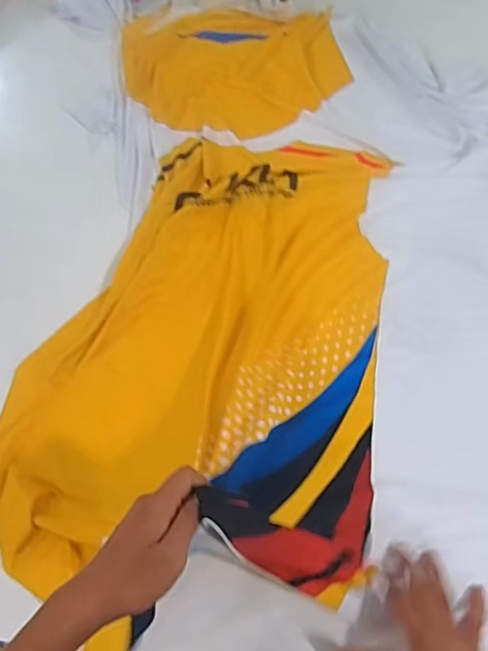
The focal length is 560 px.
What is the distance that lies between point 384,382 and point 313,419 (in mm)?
110

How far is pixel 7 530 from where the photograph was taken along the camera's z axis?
60.0cm

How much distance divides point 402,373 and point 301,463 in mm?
188

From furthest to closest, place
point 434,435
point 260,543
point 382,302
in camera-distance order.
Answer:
1. point 382,302
2. point 434,435
3. point 260,543

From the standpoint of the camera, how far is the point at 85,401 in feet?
2.19

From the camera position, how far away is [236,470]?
528mm

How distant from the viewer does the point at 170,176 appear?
82.9 cm

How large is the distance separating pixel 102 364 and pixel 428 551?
0.43m

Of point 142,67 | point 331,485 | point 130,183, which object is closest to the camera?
point 331,485

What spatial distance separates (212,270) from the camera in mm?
753

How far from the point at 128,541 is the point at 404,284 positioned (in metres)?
0.50

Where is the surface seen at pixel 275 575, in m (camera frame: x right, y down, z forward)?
(0.029, 0.230, 0.506)

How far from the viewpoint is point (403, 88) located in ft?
2.98

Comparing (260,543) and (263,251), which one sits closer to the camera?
(260,543)

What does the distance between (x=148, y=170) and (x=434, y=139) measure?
1.391 feet

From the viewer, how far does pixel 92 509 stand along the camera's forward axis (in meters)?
0.63

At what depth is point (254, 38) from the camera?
0.97 metres

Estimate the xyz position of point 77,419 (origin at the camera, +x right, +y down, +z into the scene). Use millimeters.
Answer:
(-200, 114, 659)

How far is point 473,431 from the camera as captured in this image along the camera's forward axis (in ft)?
2.18

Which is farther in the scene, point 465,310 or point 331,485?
point 465,310

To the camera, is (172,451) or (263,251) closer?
(172,451)

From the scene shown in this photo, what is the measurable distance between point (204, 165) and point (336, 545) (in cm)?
55.3

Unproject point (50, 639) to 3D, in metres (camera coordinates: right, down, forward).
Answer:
(-0.135, 0.220, 0.374)
